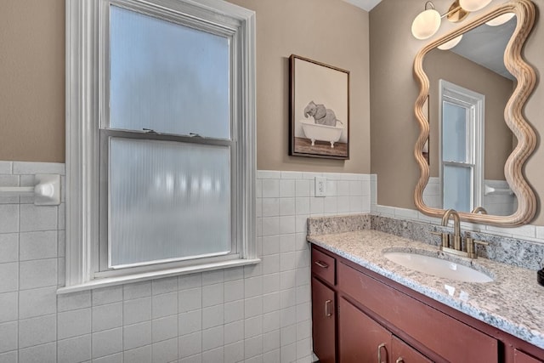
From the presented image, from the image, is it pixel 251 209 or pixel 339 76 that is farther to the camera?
pixel 339 76

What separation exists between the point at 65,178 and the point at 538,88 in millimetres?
2060

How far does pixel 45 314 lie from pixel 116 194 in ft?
1.88

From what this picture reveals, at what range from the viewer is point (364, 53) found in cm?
184

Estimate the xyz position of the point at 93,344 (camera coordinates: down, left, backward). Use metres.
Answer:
(0.75, 0.83, -1.11)

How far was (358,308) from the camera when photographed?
121cm

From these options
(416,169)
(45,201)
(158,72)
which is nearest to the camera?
(45,201)

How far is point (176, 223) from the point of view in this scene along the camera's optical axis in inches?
52.1

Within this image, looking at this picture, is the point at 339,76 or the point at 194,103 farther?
the point at 339,76

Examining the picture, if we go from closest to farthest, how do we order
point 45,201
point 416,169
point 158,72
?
point 45,201
point 158,72
point 416,169

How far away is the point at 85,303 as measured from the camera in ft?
3.58

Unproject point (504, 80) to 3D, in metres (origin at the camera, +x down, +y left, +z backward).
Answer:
(-0.47, -1.08, -1.11)

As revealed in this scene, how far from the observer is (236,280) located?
55.4 inches

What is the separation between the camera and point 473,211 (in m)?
1.24

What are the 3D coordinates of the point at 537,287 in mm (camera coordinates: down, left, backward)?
(369, -923, -833)

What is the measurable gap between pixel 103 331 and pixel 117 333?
62 millimetres

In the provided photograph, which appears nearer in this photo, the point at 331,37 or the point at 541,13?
the point at 541,13

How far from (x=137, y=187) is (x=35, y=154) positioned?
41 centimetres

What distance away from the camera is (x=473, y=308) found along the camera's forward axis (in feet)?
2.29

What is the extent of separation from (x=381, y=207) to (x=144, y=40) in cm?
181

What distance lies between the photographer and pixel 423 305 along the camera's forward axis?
88cm

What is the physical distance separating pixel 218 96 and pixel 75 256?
1.08 metres

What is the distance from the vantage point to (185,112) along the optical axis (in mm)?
1353
